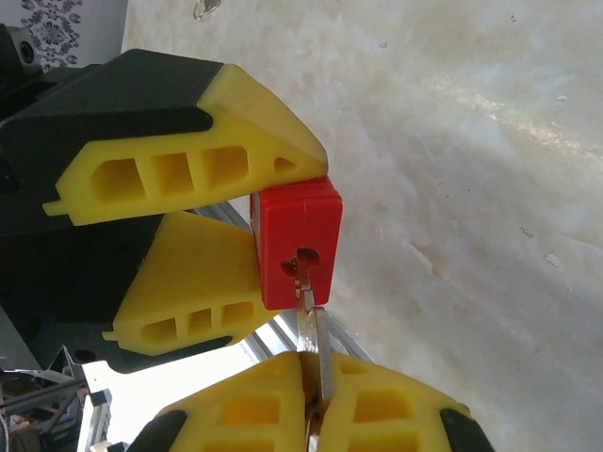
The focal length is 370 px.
### what is distance of the surface at (x=487, y=240) to the camera
19.0 cm

### Which object, the surface at (x=395, y=270) or the surface at (x=311, y=41), has more distance to the camera?
the surface at (x=311, y=41)

### Judge whether the surface at (x=421, y=130) lies more than 31 cm away from the camera. (Y/N)
N

### how far away is the surface at (x=298, y=279) from the camera in this shot
10.2 cm

